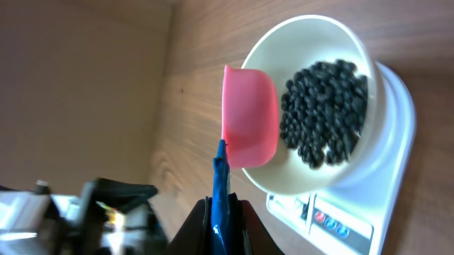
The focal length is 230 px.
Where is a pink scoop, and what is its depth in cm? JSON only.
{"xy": [250, 95], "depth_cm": 14.2}
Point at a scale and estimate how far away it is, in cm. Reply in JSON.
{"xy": [339, 215], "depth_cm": 24.4}
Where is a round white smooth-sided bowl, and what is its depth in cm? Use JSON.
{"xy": [311, 38], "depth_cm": 22.9}
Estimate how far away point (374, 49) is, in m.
0.247
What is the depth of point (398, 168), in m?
0.204
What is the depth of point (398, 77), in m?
0.212
